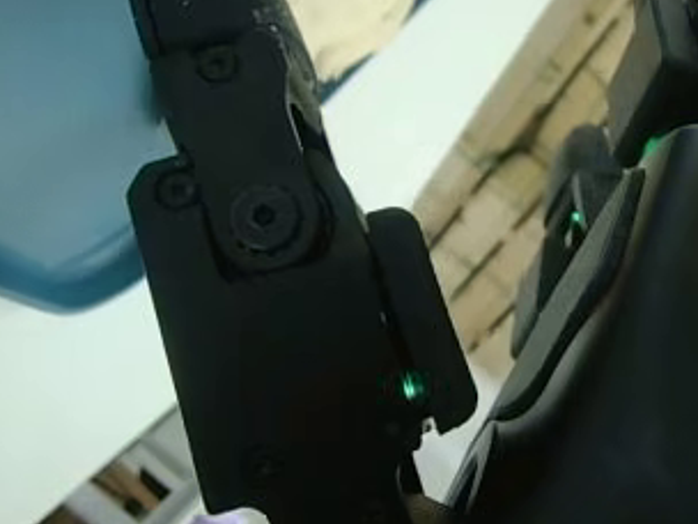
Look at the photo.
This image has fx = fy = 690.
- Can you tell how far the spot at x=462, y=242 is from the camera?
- 368.0 centimetres
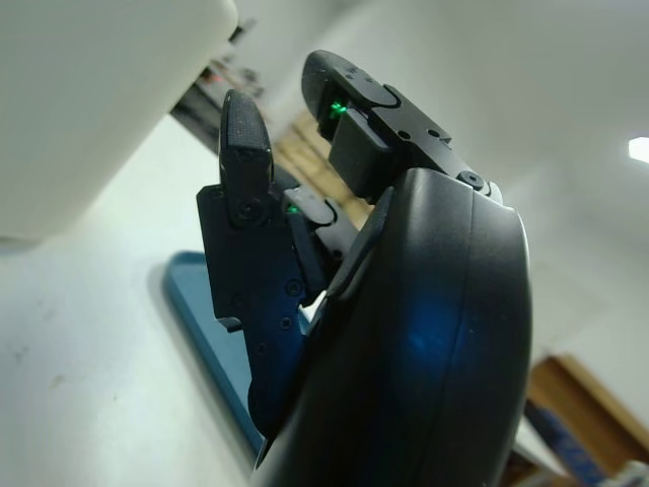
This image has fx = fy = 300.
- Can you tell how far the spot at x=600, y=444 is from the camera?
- 237.4 centimetres
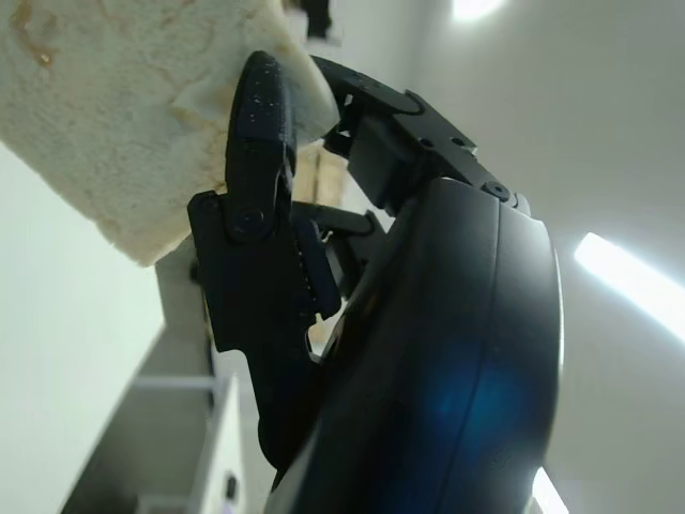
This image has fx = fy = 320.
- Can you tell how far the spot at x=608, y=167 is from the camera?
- 226.7 centimetres
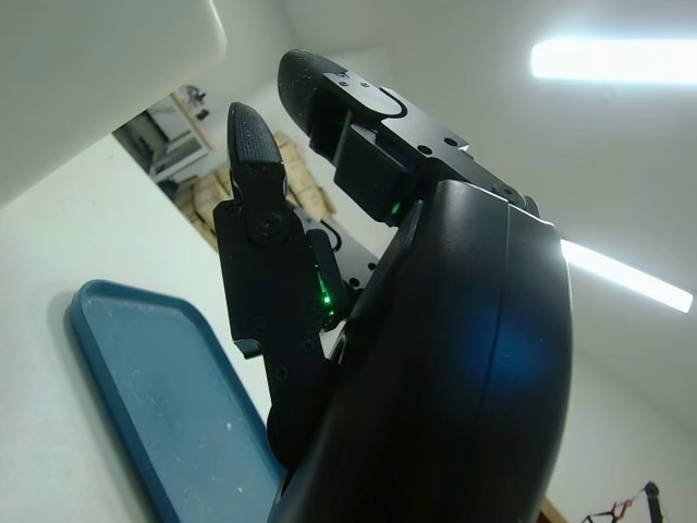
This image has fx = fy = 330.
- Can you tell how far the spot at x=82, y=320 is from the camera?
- 17.8 centimetres
